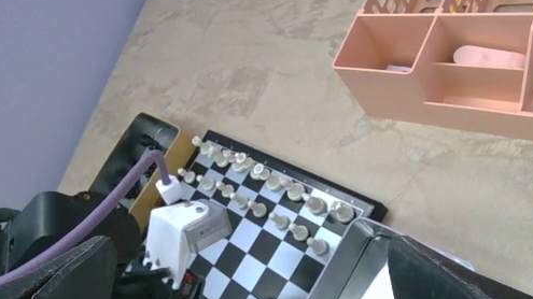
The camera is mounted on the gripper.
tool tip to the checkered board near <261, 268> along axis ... 166 mm
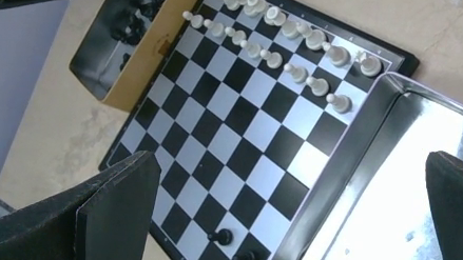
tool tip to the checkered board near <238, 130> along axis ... 187 mm
